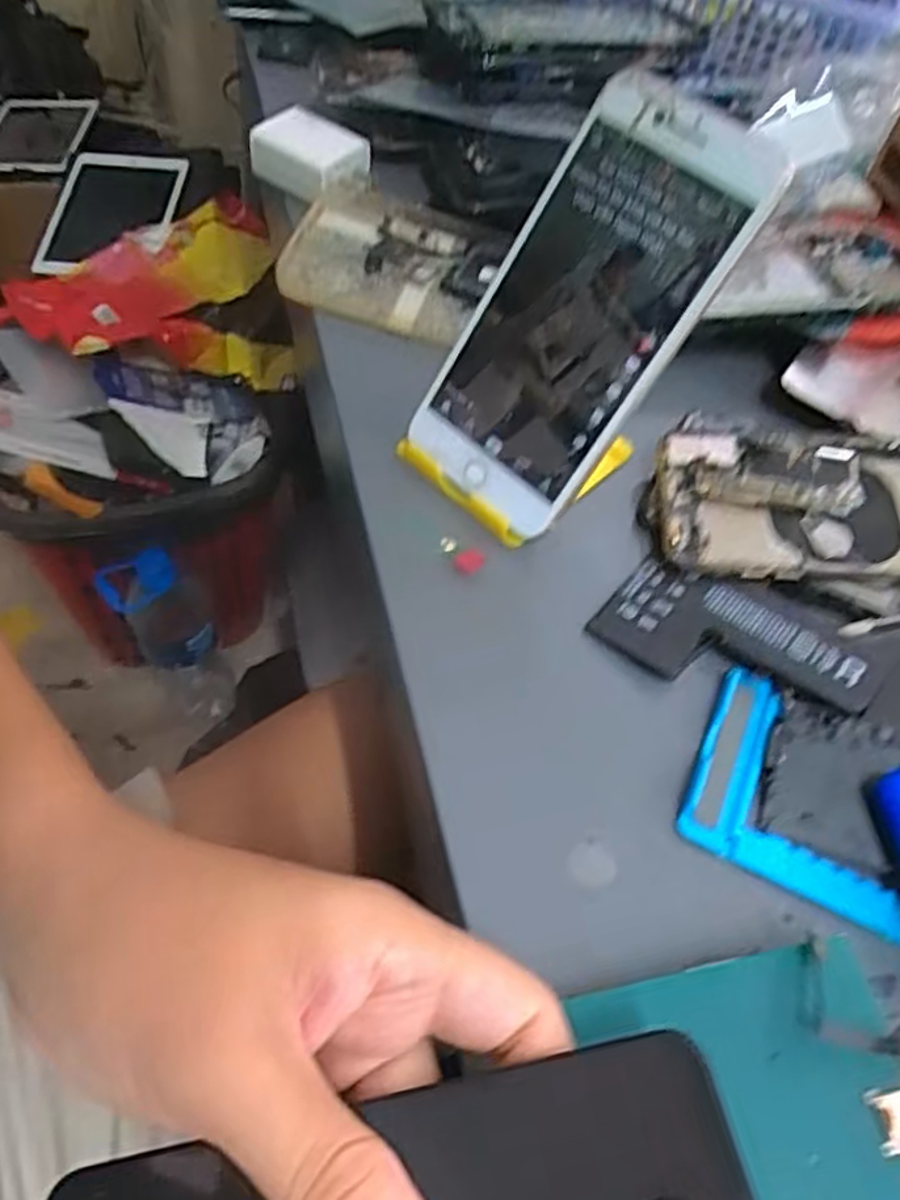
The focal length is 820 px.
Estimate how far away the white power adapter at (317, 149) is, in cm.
43.7
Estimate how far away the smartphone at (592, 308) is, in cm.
30.3
